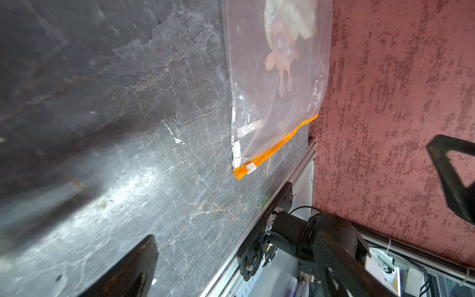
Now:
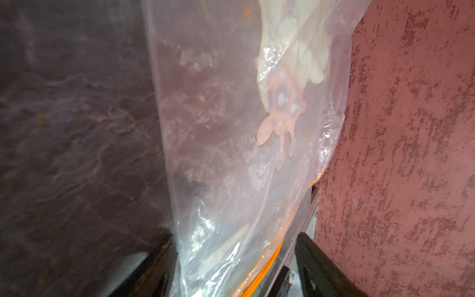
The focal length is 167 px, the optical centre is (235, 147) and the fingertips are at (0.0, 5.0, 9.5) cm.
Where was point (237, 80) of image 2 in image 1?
[253, 21]
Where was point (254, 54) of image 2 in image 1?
[262, 7]
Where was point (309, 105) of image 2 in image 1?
[300, 54]
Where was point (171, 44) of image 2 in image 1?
out of view
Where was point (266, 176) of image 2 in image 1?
[271, 96]
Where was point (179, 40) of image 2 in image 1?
out of view
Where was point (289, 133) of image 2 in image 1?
[286, 71]
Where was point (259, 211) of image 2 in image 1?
[268, 115]
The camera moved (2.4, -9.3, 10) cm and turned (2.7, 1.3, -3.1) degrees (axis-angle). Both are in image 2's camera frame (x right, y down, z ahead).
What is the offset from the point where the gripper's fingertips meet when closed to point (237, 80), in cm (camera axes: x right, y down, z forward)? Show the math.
In image 1: (253, 21)
Lens distortion: small, but non-square pixels can throw off triangulation
Estimated depth ≈ 11.6 cm
Right of the camera ≈ 0.1 cm
Down from the camera ≈ -4.3 cm
From the fingertips = (right, down, depth) - fingertips = (0.1, -4.3, 11.6) - (0.0, 5.0, 9.5) = (0.1, -9.3, 2.1) cm
If I closed now, would that point be between the fingertips? no
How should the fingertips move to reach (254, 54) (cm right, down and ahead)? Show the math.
In image 1: (262, 7)
Lens distortion: small, but non-square pixels can throw off triangulation
Estimated depth ≈ 12.5 cm
Right of the camera ≈ 1.4 cm
Down from the camera ≈ -6.5 cm
From the fingertips = (right, down, depth) - fingertips = (1.4, -6.5, 12.5) - (0.0, 5.0, 9.5) = (1.4, -11.5, 3.0) cm
If I closed now, would that point be between the fingertips? no
